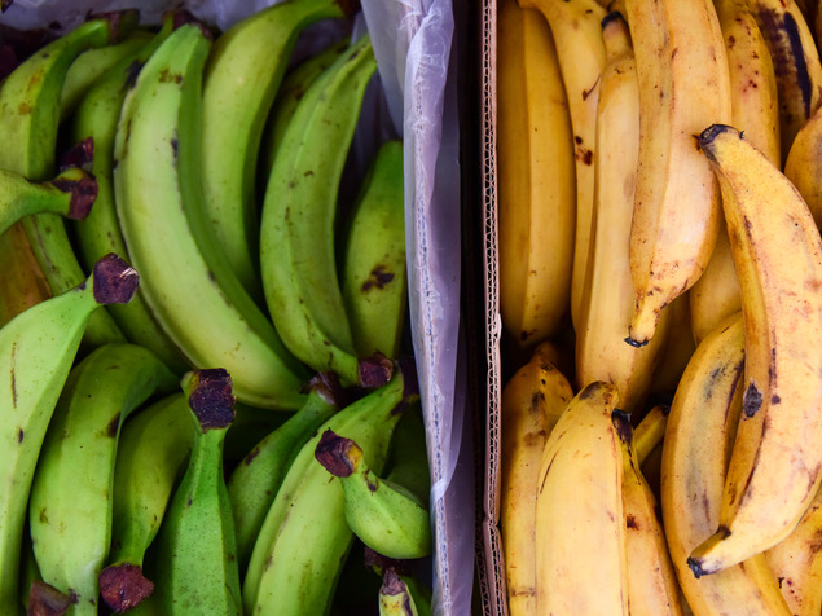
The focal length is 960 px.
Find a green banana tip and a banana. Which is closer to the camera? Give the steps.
Green banana tip: pixel (211, 397), depth: about 54.1 cm
Banana: pixel (774, 353), depth: about 47.6 cm
Depths: 47.6 < 54.1
Answer: banana
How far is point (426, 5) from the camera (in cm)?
59.5
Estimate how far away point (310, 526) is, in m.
0.566
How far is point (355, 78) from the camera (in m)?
0.683
